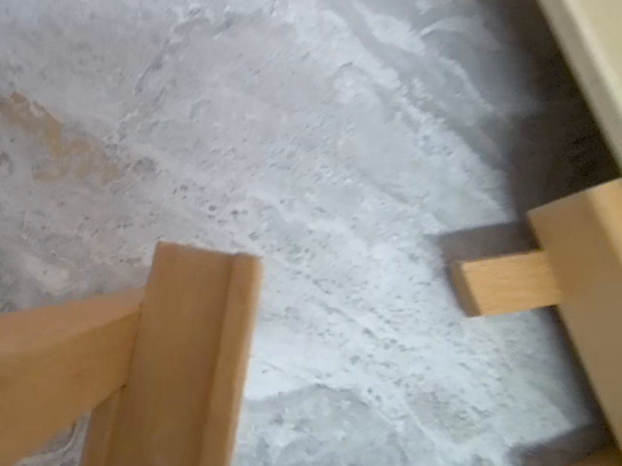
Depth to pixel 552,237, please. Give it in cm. 20.3 cm
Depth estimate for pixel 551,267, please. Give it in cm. 20.8 cm
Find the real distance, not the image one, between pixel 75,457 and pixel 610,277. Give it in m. 0.175 m
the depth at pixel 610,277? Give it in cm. 18.9 cm
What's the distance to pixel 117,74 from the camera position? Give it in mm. 165 mm
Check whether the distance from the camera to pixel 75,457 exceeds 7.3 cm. yes
